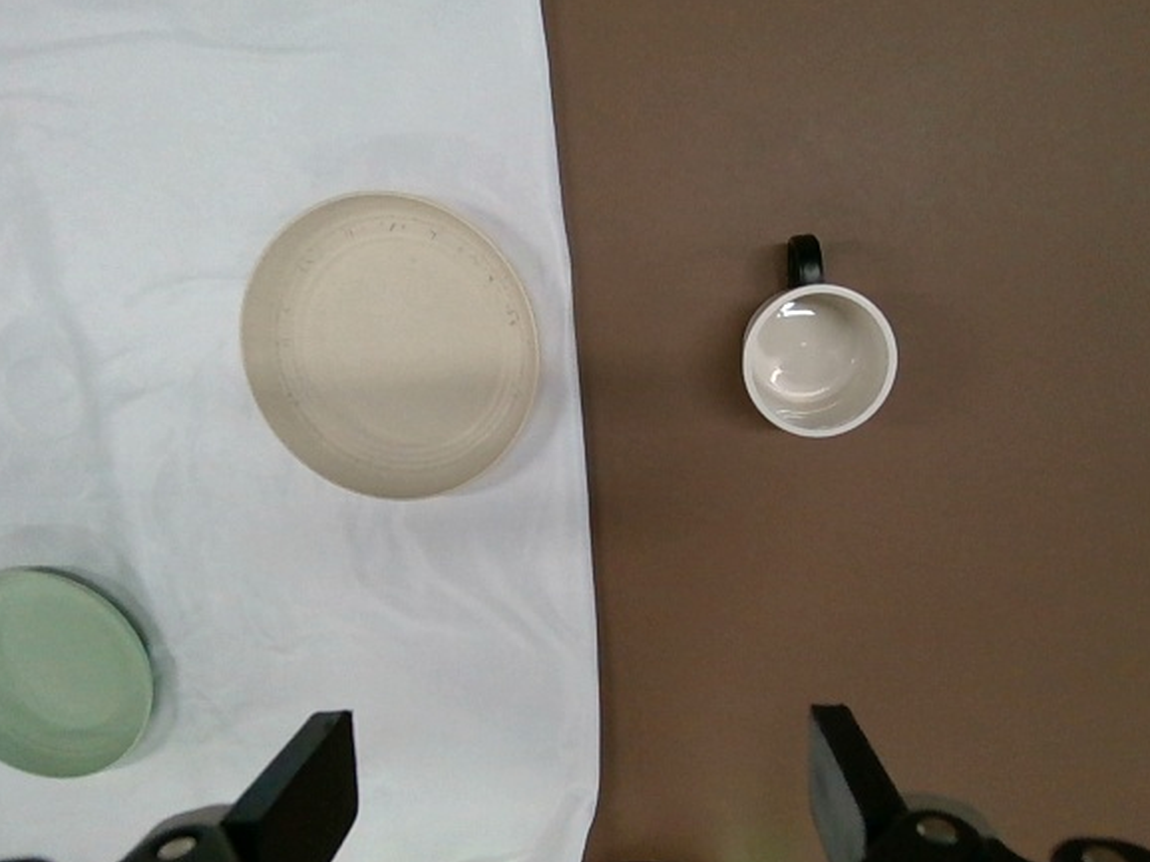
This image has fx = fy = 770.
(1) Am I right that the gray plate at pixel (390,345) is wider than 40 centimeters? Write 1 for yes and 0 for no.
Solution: 0
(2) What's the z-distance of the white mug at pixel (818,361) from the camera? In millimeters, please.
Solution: It's about 559 millimeters away.
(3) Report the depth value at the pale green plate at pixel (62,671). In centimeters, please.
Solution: 67.3 centimeters from the camera.
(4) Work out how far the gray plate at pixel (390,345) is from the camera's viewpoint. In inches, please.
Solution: Approximately 22.7 inches.
